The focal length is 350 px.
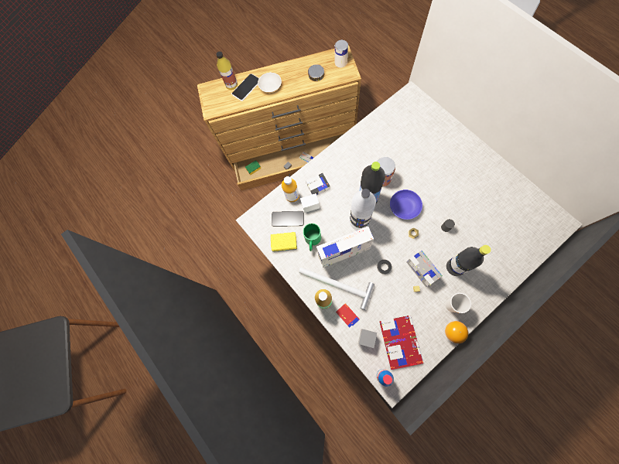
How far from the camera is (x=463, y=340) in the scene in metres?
1.289

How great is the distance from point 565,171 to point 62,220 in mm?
2818

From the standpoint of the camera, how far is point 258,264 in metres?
2.154

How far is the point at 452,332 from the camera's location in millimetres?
1294

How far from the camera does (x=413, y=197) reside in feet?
4.972

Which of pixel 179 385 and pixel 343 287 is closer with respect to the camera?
pixel 179 385

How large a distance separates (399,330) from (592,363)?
4.296 ft

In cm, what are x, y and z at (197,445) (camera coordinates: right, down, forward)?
(-24.5, 46.7, 76.5)

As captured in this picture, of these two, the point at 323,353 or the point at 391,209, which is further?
the point at 323,353

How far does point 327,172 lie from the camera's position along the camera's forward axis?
1.593 metres

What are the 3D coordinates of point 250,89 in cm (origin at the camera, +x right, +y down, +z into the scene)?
(-30.9, -74.6, 182.5)

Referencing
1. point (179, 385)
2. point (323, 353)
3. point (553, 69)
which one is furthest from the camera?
point (323, 353)

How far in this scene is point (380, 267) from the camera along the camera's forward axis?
4.696 ft

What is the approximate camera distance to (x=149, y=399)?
1.969 metres

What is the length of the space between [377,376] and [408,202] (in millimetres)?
724

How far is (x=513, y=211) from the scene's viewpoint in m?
1.482

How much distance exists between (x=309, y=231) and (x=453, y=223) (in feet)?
1.965
